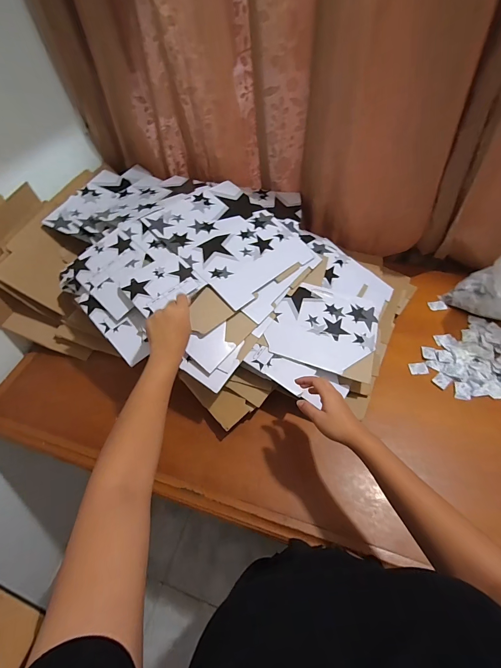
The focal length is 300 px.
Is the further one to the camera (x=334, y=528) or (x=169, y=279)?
(x=169, y=279)

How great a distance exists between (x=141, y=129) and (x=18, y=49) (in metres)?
0.292

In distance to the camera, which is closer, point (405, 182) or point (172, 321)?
point (172, 321)

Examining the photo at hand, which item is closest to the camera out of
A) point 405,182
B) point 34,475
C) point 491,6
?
point 491,6

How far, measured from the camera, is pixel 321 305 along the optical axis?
691mm

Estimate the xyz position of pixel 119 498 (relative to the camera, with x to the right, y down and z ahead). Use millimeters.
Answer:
(-132, 166, 308)

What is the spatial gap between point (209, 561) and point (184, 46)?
1.553m

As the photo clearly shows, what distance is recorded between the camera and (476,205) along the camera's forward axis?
0.724 m

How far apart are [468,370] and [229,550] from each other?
1.038 metres

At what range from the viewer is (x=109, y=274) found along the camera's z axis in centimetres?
65.2

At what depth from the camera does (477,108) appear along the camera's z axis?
22.25 inches

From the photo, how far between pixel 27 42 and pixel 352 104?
0.774 meters

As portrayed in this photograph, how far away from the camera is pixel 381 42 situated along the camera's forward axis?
0.545 meters

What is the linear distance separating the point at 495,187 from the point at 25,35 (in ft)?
3.740

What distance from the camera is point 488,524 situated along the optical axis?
547 mm

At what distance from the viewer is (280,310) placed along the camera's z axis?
26.61 inches

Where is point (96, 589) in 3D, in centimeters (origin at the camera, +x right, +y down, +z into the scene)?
(-11.1, 18.4, 21.9)

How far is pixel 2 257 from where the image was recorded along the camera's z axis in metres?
0.728

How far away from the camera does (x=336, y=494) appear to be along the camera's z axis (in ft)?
1.861

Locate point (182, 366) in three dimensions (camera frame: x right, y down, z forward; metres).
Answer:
(-0.135, 0.064, 0.603)

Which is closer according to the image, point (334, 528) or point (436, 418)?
point (334, 528)

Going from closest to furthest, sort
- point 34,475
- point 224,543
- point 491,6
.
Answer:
1. point 491,6
2. point 34,475
3. point 224,543

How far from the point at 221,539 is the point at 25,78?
5.030 feet
